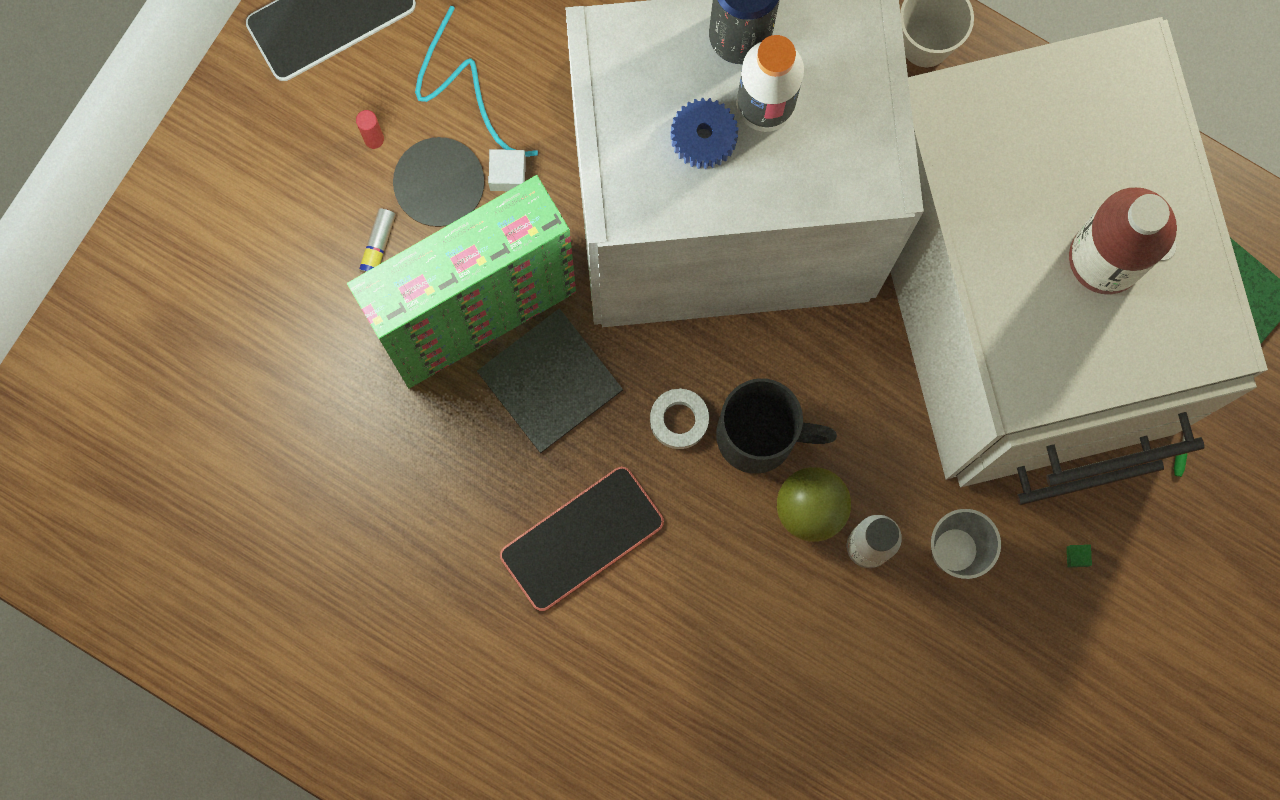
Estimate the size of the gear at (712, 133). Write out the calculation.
Actual size ≈ 5.5 cm
Opposite edges: (671, 130), (737, 136)
Size in the image = √((737 - 671)² + (136 - 130)²) = 66 px
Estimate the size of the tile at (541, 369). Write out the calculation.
Actual size ≈ 10.3 cm
Opposite edges: (518, 339), (581, 421)
Size in the image = √((581 - 518)² + (421 - 339)²) = 103 px
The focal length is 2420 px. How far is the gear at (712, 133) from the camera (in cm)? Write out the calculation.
Depth = focal length × actual size / size in the image = 2420 × 5.5 / 66 = 201.7 cm
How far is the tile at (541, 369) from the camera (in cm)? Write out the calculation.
Depth = focal length × actual size / size in the image = 2420 × 10.3 / 103 = 242.0 cm
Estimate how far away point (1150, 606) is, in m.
2.356
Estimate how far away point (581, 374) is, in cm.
237.6
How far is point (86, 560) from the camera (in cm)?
235.5
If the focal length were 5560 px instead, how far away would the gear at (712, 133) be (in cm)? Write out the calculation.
Depth = focal length × actual size / size in the image = 5560 × 5.5 / 66 = 463.3 cm
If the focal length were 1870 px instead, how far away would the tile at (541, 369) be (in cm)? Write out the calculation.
Depth = focal length × actual size / size in the image = 1870 × 10.3 / 103 = 187.0 cm
